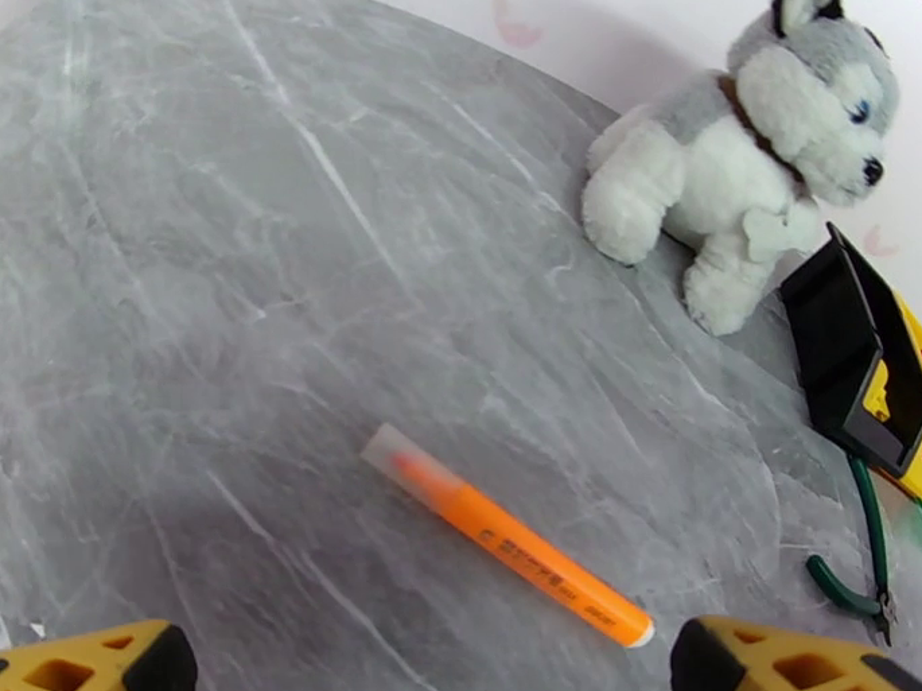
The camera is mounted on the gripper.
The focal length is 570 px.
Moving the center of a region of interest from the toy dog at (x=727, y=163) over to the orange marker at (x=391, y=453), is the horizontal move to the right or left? Left
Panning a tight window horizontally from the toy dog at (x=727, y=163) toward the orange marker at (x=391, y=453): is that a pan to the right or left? Left
